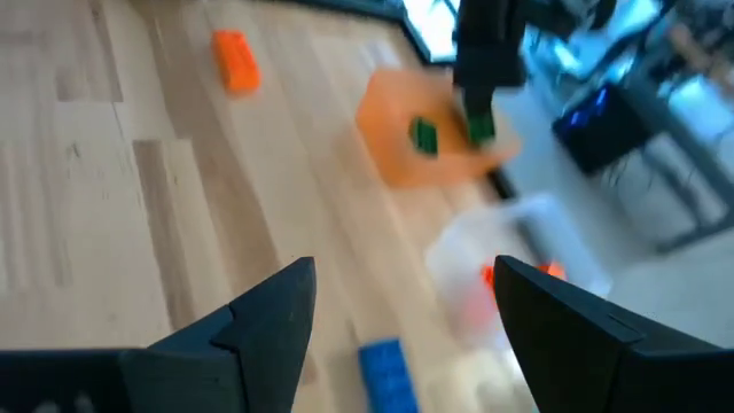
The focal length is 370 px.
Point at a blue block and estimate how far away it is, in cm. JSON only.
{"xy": [385, 374], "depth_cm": 28.7}
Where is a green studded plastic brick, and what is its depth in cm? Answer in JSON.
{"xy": [424, 135], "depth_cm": 46.6}
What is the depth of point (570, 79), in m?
3.240
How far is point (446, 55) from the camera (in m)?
0.600
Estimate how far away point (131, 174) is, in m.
0.287
